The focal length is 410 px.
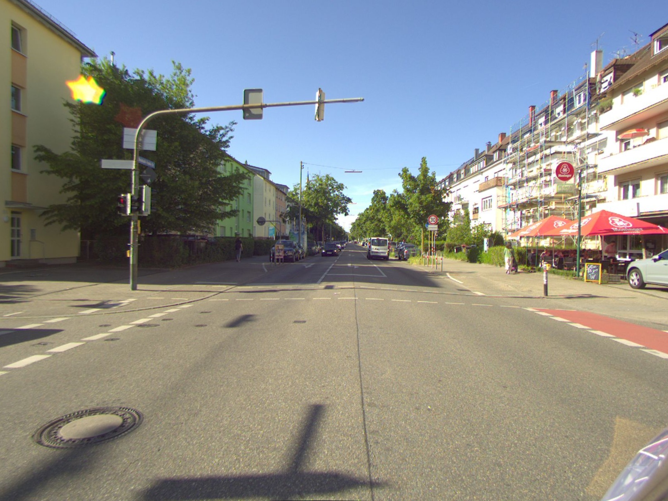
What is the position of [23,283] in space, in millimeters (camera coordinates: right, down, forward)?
(-10157, 1042, 13216)

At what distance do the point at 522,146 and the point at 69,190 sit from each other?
1306 inches

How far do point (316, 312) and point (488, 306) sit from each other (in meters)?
4.34

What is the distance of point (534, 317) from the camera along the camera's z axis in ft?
29.0

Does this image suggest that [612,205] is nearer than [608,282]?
No

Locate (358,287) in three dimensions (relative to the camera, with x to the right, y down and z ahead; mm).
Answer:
(765, 1135, 13090)

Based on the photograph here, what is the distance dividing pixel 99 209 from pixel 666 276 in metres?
25.5

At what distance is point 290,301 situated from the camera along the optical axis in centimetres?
1030

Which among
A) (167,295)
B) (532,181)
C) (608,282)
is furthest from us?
(532,181)

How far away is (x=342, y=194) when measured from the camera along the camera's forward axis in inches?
2361

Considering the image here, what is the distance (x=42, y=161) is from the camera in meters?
20.7

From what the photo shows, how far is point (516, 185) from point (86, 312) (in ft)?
122

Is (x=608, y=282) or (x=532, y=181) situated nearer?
(x=608, y=282)

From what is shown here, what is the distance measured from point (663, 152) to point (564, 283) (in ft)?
38.7

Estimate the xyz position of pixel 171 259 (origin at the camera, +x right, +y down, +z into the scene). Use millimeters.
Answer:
(-7999, 396, 20168)

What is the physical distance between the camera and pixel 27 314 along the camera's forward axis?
8614mm

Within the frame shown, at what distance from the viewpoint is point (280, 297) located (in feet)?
36.6

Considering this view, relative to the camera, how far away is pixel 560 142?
35.1 m

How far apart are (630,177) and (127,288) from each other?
28.7m

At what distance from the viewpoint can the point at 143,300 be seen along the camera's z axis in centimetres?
1065

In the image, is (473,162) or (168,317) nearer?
(168,317)

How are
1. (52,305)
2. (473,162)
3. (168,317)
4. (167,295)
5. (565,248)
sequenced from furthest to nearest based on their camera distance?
(473,162) → (565,248) → (167,295) → (52,305) → (168,317)

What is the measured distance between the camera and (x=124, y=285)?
13.7 m
